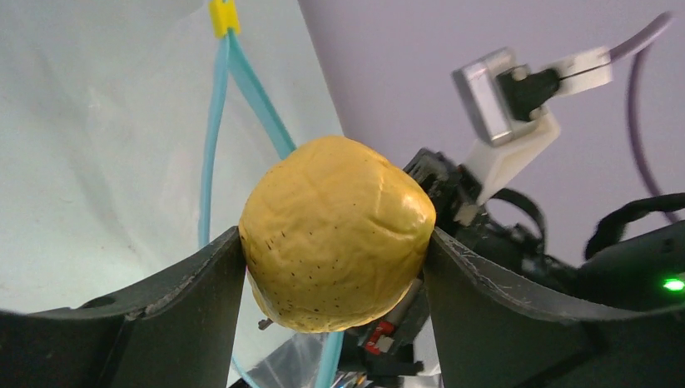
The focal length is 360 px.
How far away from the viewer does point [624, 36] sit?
It's about 522mm away.
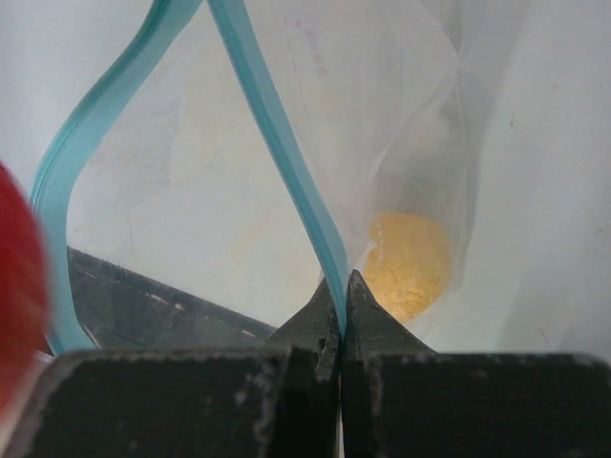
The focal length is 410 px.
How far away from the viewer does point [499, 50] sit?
It's about 293mm away.
